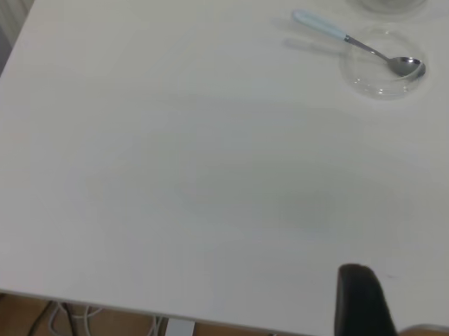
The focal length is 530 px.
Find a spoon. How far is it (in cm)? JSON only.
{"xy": [402, 66], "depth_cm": 56.0}
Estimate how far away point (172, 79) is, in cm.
55.6
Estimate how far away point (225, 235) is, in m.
0.48
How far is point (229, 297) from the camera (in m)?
0.46
